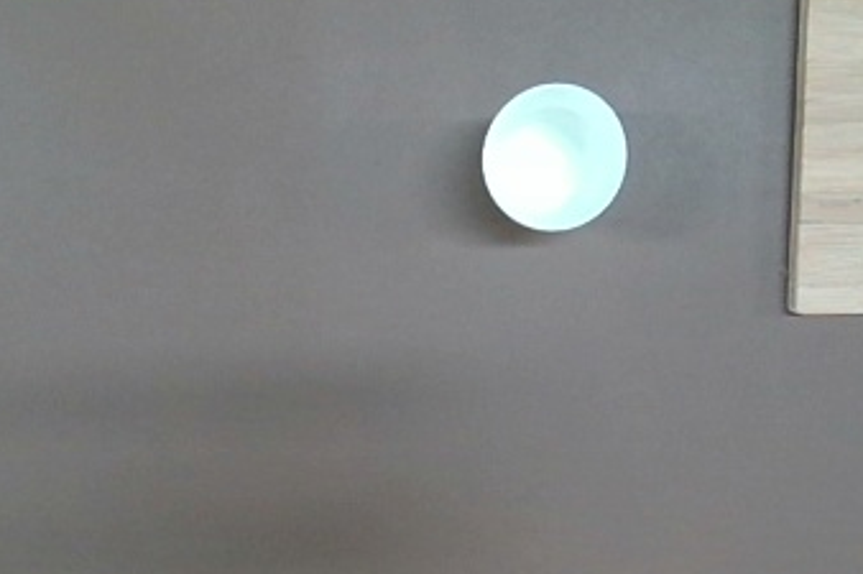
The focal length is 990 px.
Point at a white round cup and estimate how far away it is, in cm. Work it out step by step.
Location: (555, 144)
Edges: (555, 85), (555, 230)
Span in the image = 230 − 85 = 145 px
Real span ≈ 7.8 cm
Depth = focal length × real span ÷ span in the image = 990 × 7.8 ÷ 145 = 53.3 cm
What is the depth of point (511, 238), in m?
0.61
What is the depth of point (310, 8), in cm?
58.6
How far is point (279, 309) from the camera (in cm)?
61.8
